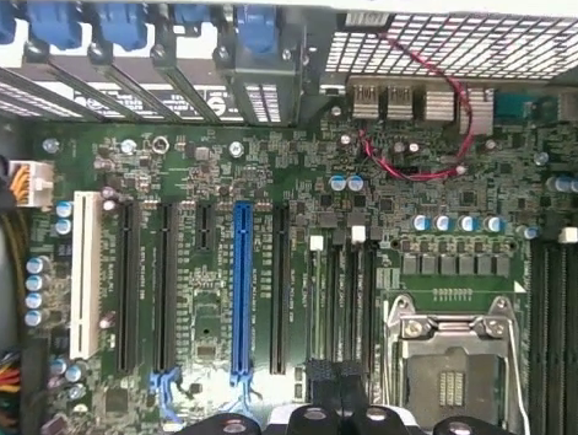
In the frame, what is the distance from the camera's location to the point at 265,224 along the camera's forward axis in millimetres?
268

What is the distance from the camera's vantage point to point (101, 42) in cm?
15.6

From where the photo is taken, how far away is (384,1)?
116mm

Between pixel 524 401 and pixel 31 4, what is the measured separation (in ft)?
0.966

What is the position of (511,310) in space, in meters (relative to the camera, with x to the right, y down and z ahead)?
(0.125, 0.052, 0.268)

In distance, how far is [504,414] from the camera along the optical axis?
0.266 meters

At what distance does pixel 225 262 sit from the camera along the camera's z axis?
0.881 ft

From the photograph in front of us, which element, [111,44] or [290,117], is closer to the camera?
[111,44]

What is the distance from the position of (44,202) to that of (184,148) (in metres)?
0.078

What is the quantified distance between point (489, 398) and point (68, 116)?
0.897 ft

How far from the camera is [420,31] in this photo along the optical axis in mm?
171

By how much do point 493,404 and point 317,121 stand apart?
0.610ft

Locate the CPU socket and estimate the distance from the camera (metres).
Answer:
(453, 361), 0.266 metres

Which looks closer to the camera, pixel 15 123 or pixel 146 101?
pixel 146 101

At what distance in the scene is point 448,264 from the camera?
263 millimetres

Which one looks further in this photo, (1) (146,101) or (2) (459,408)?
(2) (459,408)

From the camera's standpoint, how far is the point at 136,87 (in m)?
0.190

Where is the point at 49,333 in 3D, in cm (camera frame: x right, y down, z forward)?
(-12.9, 6.3, 26.9)
